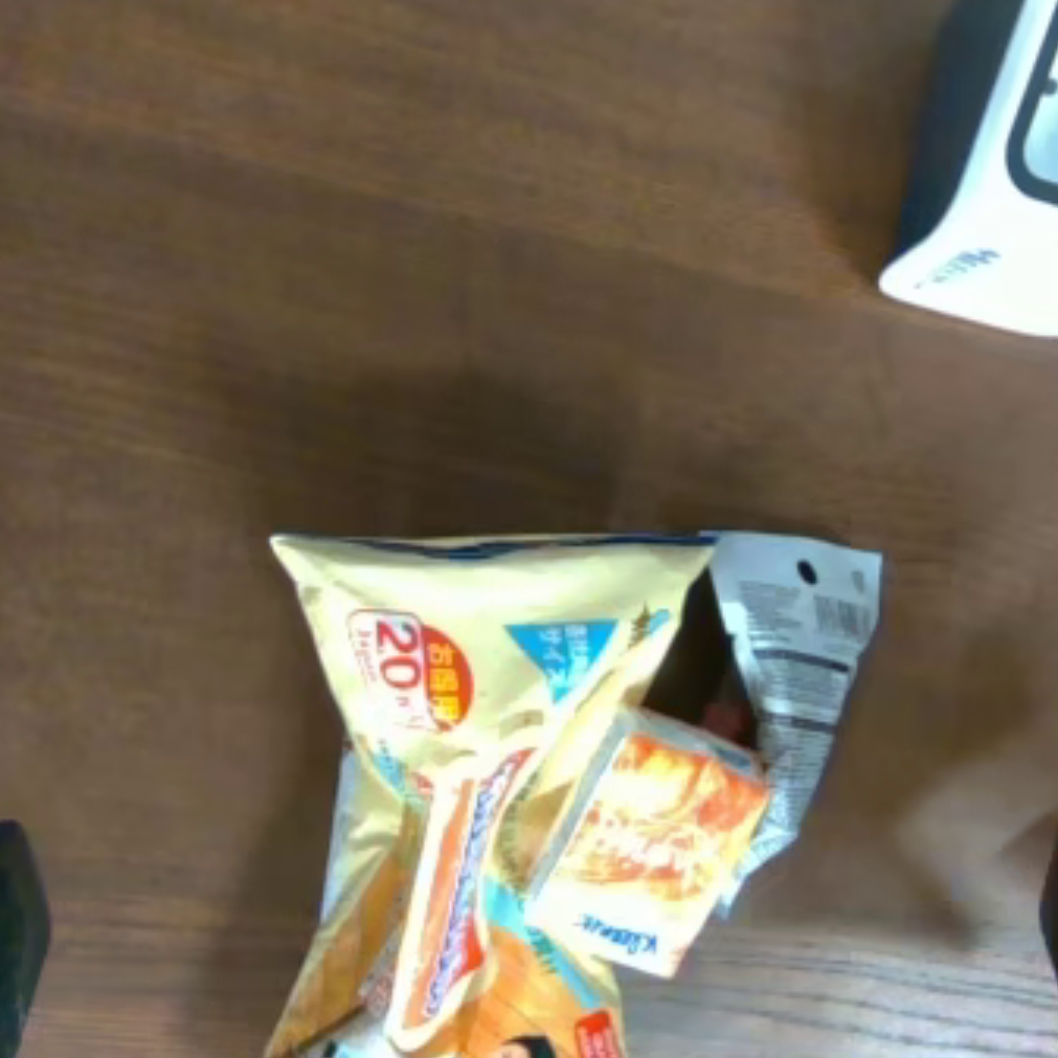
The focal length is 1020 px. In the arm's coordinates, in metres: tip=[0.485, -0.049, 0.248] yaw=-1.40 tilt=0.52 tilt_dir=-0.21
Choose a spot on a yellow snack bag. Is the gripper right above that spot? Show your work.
Yellow snack bag: pixel (491, 638)
Spot straight below the gripper: (404, 653)
Offset right in the picture: about 0.024 m
Offset up in the picture: about 0.003 m
Picture right, in the arm's axes = (cos(yaw), sin(yaw)) = (cos(-1.40), sin(-1.40)) = (0.170, -0.985)
Picture up, in the arm's axes = (-sin(yaw), cos(yaw)) = (0.985, 0.170)
Move = offset right * picture right + offset up * picture up = 0.024 * (0.170, -0.985) + 0.003 * (0.985, 0.170) = (0.007, -0.023) m
New position = tip + move = (0.485, -0.049) + (0.007, -0.023) = (0.492, -0.072) m
Distance to move = sqrt(0.007^2 + (-0.023)^2) = 0.024 m
Lined up (within 0.02 m)? 0.024 >= 0.02, so no
